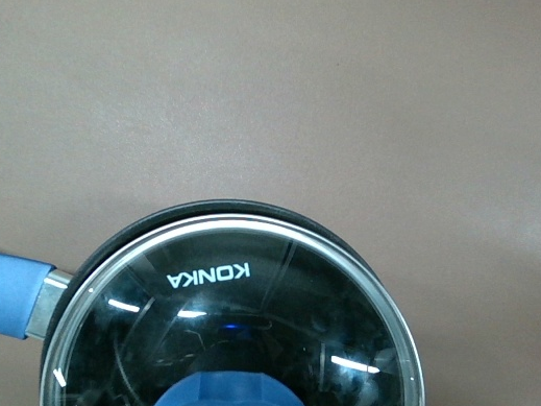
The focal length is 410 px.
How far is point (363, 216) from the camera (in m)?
0.264
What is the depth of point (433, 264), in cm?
26.9
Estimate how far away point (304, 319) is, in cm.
17.0
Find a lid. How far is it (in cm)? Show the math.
Pixel: (212, 292)
Edge pixels: (43, 369), (404, 325)
Apparent size = sqrt((404 - 43)^2 + (369 - 325)^2) = 364 px
Actual size: about 15.6 cm
Depth = focal length * actual size / apparent size = 410 * 15.6 / 364 = 17.6 cm
